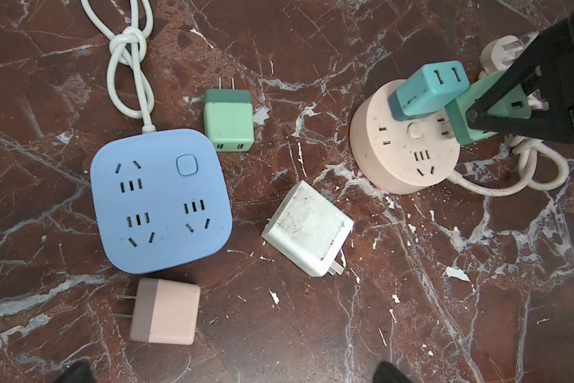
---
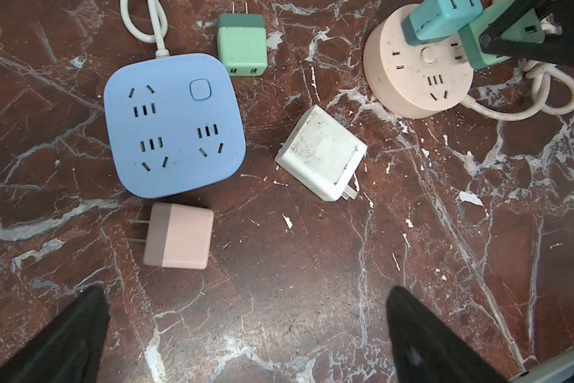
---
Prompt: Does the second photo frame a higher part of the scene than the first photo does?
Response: no

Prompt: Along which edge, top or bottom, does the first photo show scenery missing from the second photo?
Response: top

